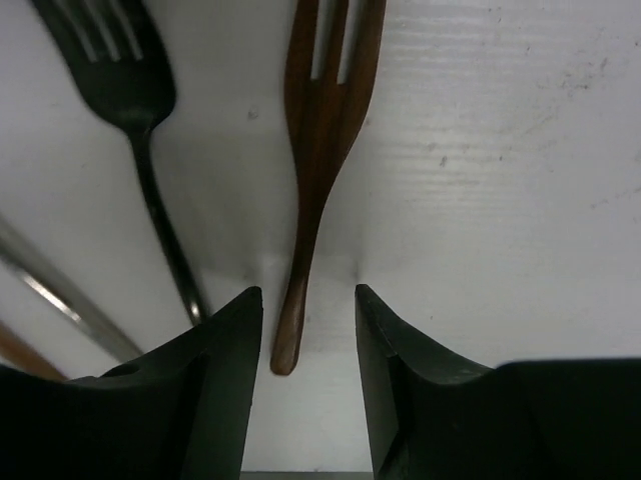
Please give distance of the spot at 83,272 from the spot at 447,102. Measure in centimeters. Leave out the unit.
13.9
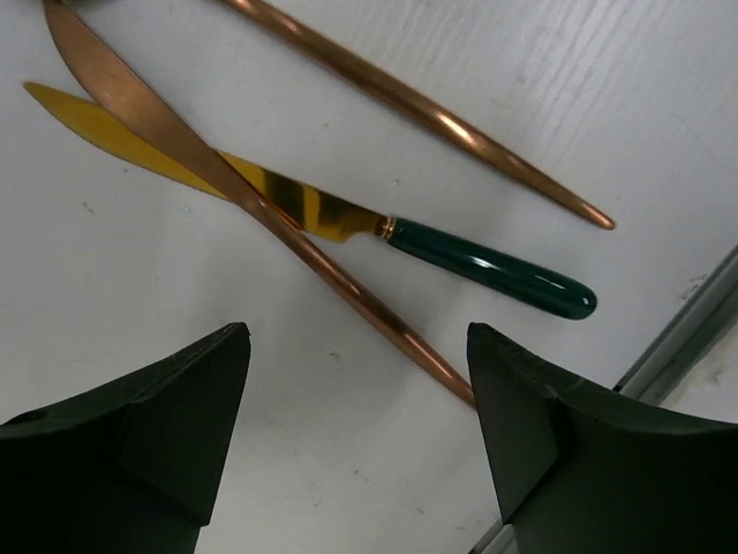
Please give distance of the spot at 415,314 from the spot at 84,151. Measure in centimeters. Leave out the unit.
12.3
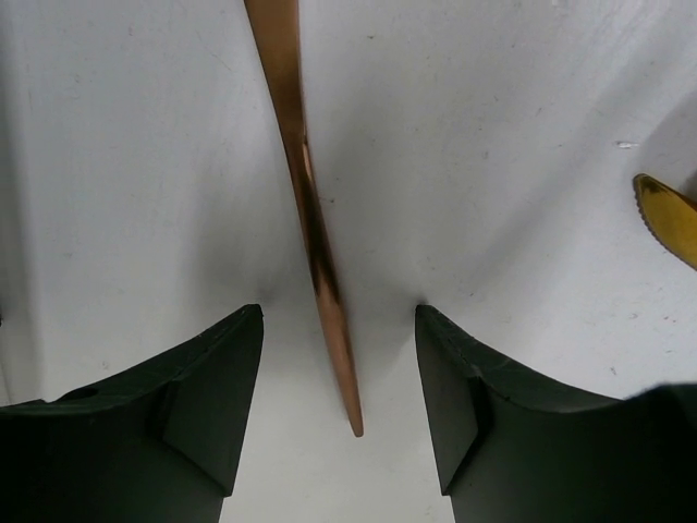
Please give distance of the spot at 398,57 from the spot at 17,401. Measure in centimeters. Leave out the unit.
23.4
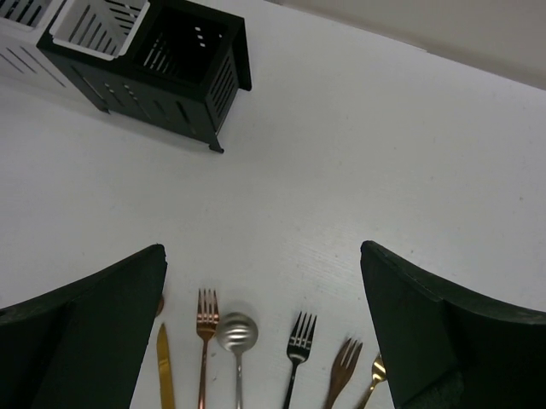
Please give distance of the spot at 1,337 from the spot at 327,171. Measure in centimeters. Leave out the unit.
40.6
